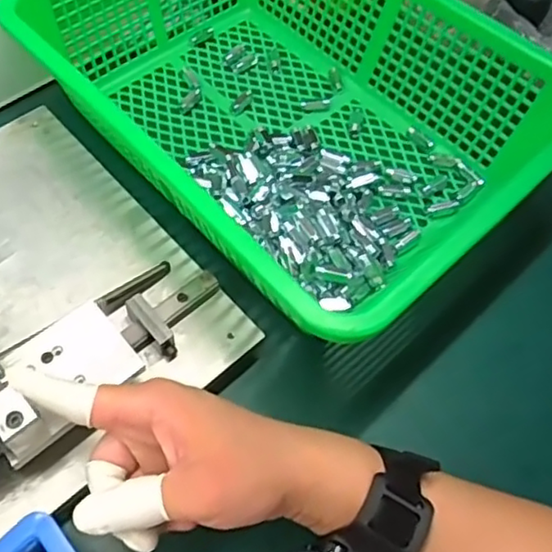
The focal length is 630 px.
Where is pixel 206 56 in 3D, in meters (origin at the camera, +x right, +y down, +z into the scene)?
(-0.070, -0.223, 0.618)

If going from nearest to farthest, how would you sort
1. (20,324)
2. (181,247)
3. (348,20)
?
(20,324) < (181,247) < (348,20)

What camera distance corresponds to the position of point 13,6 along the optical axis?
459mm

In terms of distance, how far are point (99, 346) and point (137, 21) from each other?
343mm

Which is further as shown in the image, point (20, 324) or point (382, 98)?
point (382, 98)

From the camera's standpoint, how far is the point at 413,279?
380 millimetres

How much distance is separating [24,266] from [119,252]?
7.0 cm

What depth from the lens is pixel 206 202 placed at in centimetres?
39.1

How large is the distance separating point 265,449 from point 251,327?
5.24 inches

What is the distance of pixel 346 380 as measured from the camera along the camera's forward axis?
0.49 metres

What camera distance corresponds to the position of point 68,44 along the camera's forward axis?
1.733 ft

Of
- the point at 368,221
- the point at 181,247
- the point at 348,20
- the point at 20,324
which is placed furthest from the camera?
the point at 348,20

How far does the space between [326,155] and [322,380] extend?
0.20 metres

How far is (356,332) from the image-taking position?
0.36 m

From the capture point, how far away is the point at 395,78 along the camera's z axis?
0.58 meters

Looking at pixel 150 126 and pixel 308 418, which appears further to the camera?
pixel 150 126

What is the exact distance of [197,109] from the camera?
1.913ft

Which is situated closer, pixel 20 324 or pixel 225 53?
pixel 20 324

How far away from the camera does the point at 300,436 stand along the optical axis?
0.34 meters

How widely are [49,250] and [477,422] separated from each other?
0.37 meters

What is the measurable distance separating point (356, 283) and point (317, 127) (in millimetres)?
178

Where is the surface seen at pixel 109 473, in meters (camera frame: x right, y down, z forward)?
(-0.090, 0.106, 0.341)

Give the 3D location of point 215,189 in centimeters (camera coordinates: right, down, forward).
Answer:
(-4.9, -7.0, 50.3)
